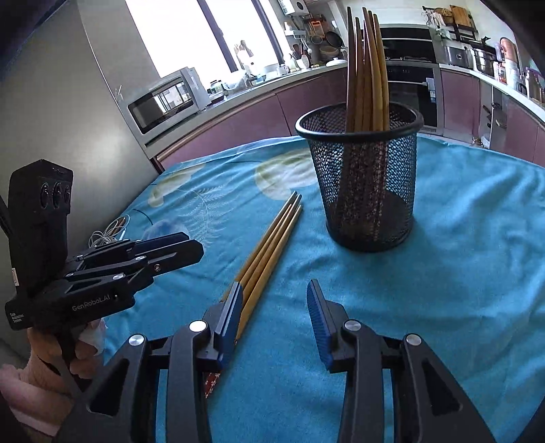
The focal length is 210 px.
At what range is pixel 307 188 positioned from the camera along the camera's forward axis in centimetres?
23.8

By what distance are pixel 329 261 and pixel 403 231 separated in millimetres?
65

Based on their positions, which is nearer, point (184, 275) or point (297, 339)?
point (297, 339)

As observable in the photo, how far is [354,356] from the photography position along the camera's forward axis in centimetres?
6.1

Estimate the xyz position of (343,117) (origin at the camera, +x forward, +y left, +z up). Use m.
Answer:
(0.150, -0.059, 0.101)

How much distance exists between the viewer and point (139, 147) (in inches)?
19.30

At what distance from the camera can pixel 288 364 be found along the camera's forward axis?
116 millimetres

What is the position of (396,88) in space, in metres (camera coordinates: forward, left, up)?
(1.412, -1.215, 1.457)

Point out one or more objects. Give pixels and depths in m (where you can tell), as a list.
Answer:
- coiled white cable (109,232)
- microwave (164,102): 0.695 m
- black mesh cup (364,184)

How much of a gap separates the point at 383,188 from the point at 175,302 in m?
0.20

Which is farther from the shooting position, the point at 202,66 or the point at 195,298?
the point at 202,66

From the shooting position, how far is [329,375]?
10.3 cm

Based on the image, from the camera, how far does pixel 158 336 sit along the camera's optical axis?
0.528ft

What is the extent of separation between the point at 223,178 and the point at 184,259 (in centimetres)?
22.6

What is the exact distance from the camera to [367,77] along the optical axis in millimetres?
119

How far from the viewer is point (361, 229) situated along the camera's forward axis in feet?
0.47

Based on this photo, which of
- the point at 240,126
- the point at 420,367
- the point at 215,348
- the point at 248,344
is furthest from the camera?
the point at 240,126
